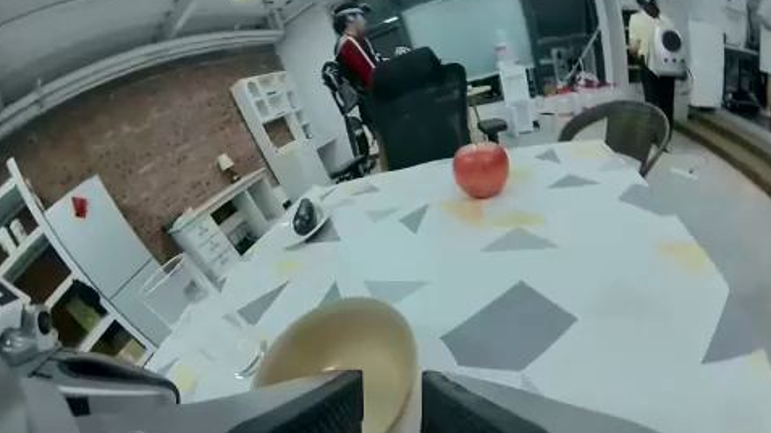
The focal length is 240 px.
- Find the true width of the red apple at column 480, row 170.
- 7.4 cm.
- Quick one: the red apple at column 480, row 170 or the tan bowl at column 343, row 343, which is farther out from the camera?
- The red apple.
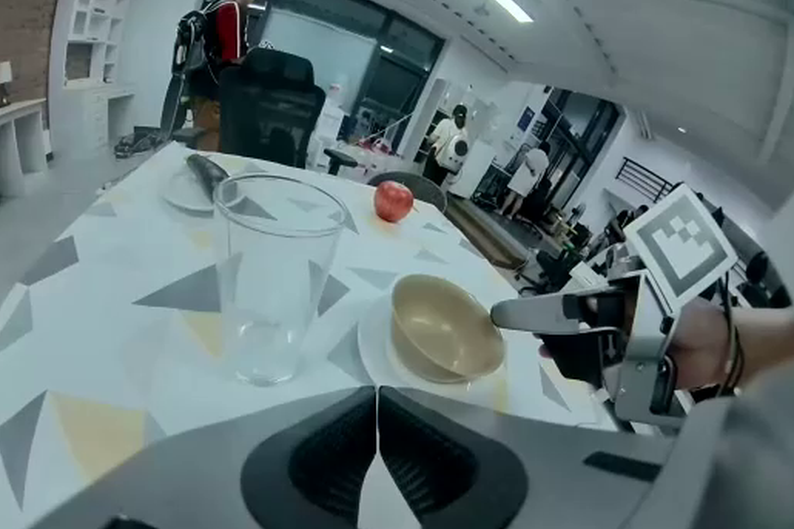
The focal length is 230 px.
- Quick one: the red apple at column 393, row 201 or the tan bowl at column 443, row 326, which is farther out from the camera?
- The red apple.
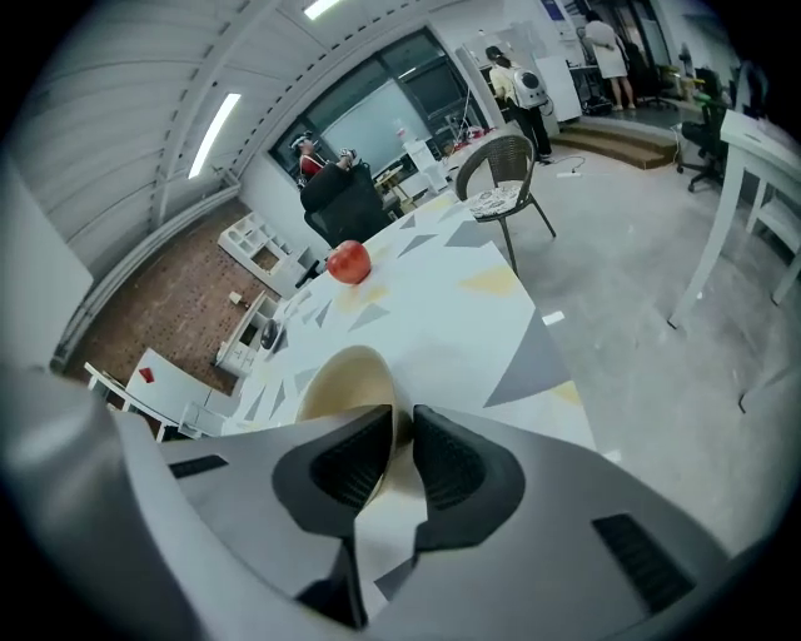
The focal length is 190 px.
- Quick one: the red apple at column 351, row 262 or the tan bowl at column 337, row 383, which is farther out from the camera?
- The red apple.
